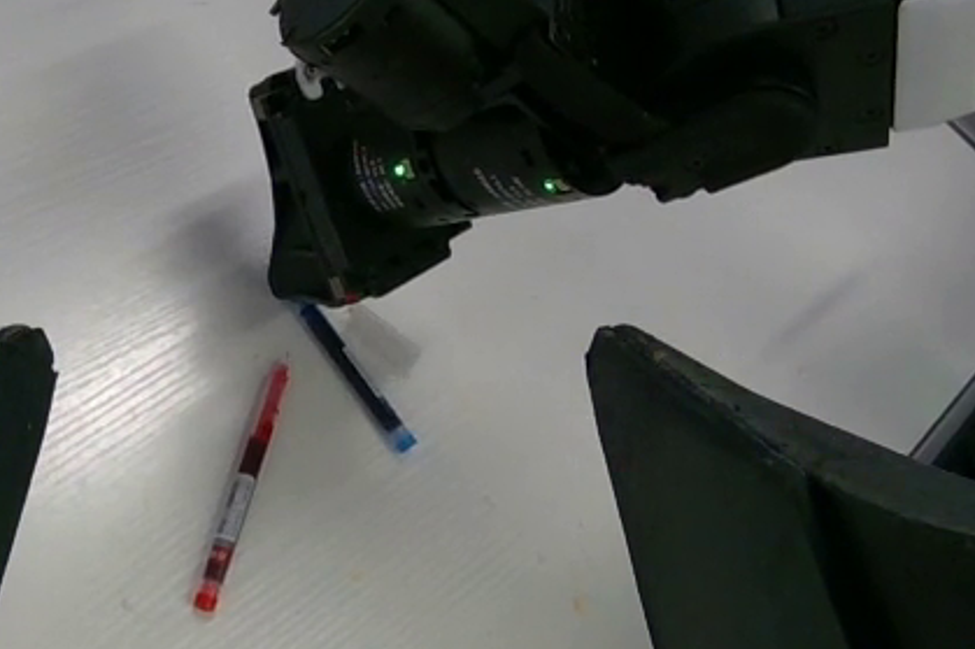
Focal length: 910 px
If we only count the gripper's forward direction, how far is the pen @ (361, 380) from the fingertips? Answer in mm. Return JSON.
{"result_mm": 145}
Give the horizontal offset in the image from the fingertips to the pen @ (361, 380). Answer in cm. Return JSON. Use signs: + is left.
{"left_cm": -1.0}
